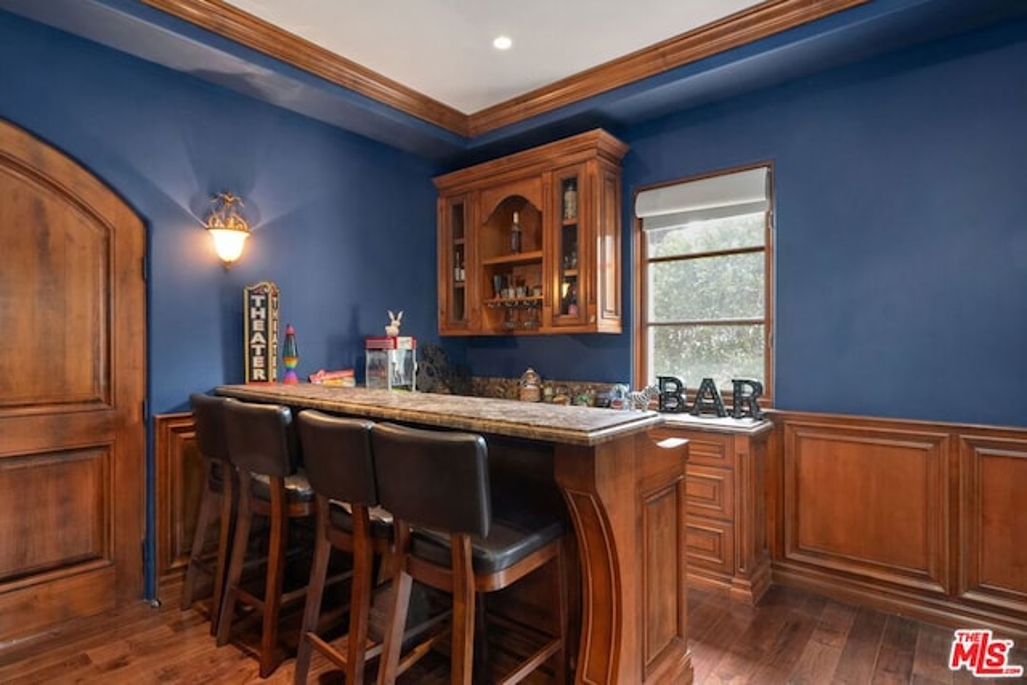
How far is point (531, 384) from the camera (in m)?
4.082
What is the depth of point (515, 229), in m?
4.020
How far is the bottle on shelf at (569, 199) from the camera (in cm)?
362.1
